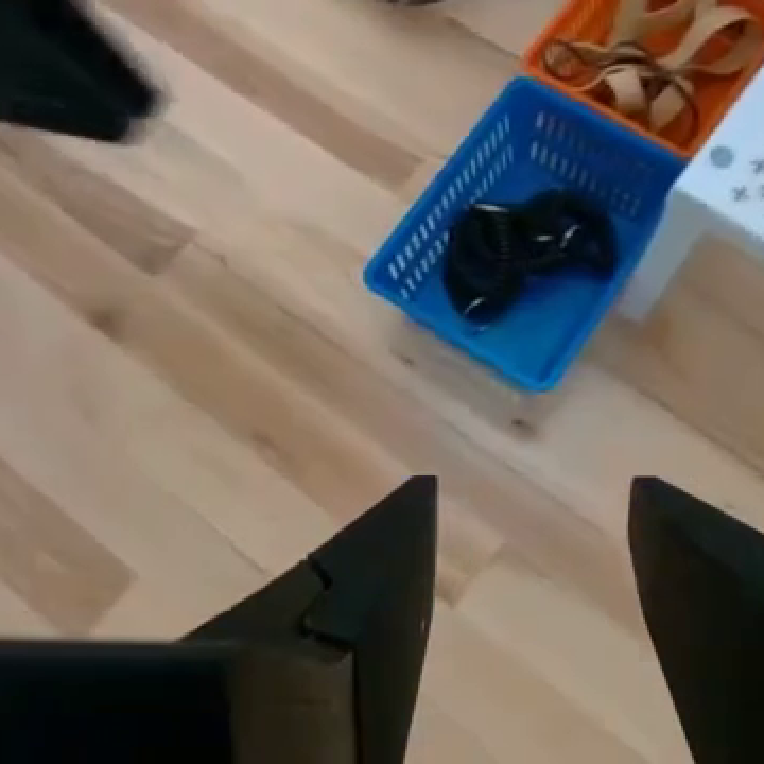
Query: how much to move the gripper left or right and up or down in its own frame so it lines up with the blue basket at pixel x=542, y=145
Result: right by 1.2in, up by 1.8in
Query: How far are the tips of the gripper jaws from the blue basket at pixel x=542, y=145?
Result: about 13.6in
